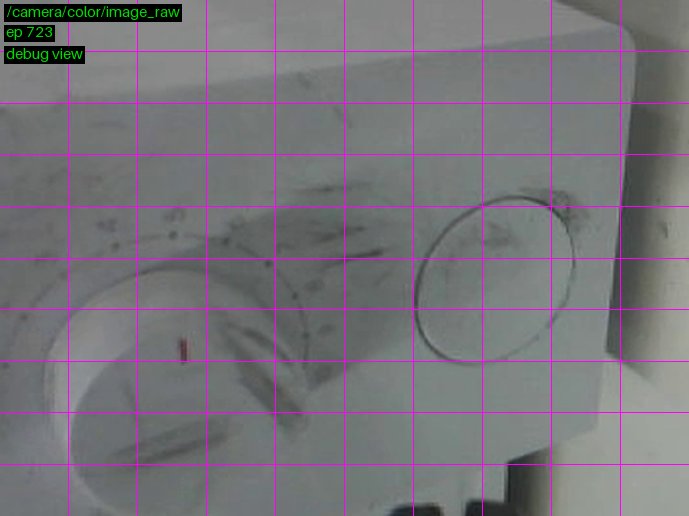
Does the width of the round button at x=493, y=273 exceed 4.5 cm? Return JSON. {"value": false}
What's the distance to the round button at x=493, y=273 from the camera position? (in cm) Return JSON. {"value_cm": 18.1}
